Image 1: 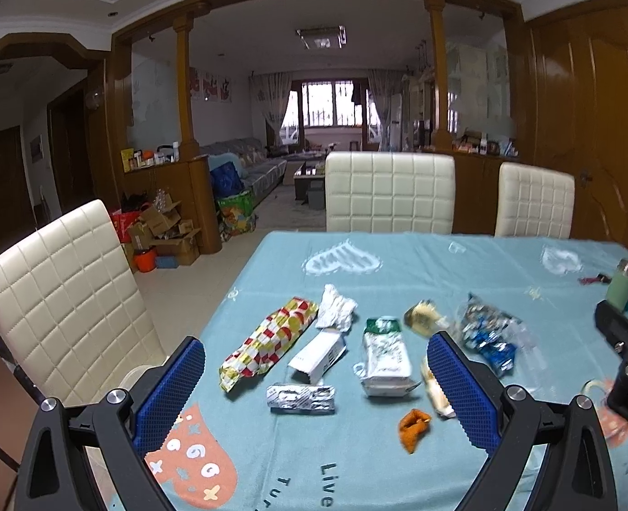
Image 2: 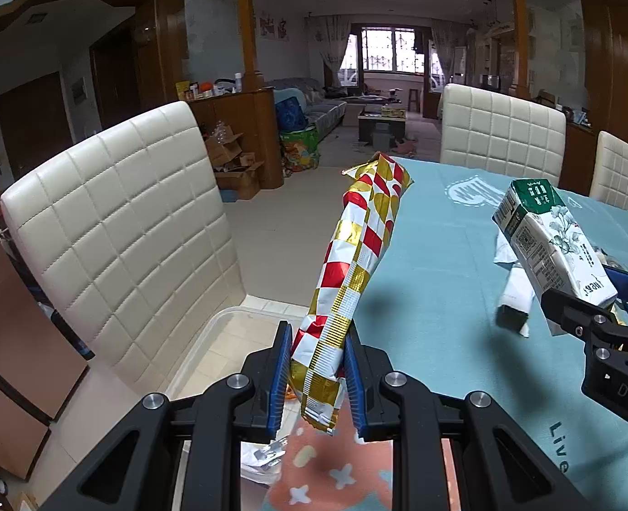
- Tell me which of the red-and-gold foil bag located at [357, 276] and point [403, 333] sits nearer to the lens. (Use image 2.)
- I'd say the red-and-gold foil bag located at [357, 276].
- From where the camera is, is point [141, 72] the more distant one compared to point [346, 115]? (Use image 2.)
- nope
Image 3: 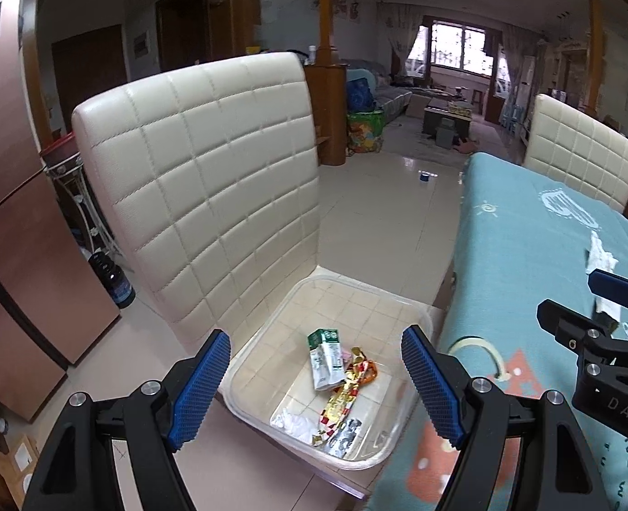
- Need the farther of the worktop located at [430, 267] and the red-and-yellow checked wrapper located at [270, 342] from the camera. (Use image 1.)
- The worktop, it's more distant.
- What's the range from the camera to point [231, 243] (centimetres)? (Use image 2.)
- Its depth is about 61.0 cm.
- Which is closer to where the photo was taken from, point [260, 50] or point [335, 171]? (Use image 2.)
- It's point [335, 171].
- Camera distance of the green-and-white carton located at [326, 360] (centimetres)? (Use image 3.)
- 44.7 cm from the camera.
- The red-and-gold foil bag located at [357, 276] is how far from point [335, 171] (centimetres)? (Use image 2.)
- roughly 258.9 cm
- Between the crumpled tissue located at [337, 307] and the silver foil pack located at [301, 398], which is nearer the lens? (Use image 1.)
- That's the silver foil pack.
